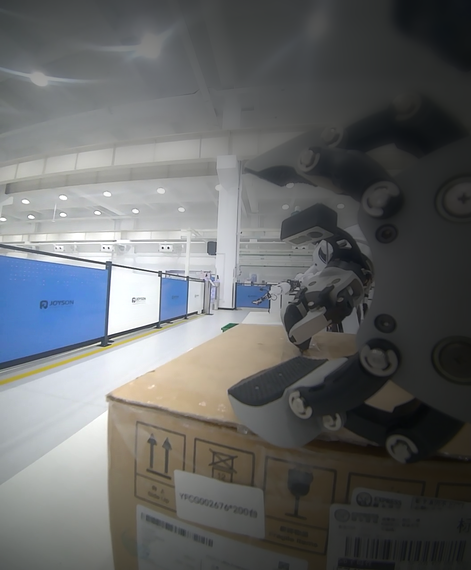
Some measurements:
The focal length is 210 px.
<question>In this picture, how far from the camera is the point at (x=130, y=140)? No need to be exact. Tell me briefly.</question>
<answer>16 feet, roughly.</answer>
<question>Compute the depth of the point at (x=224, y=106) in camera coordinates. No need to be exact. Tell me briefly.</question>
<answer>Roughly 13 feet.</answer>
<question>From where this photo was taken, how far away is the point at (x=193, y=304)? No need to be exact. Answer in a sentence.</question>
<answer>I'd say 18 feet.</answer>
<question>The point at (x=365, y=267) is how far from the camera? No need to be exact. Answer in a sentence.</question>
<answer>I'd estimate 1 foot.</answer>
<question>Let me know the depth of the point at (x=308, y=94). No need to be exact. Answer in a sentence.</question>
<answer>It's 12 feet away.</answer>
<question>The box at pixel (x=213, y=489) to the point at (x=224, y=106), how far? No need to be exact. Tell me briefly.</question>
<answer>roughly 17 feet</answer>
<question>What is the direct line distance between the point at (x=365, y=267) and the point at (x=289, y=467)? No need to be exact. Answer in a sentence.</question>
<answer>I'd say 1 foot.</answer>
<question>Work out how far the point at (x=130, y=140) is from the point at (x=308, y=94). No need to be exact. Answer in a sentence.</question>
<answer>The distance is about 13 feet.</answer>
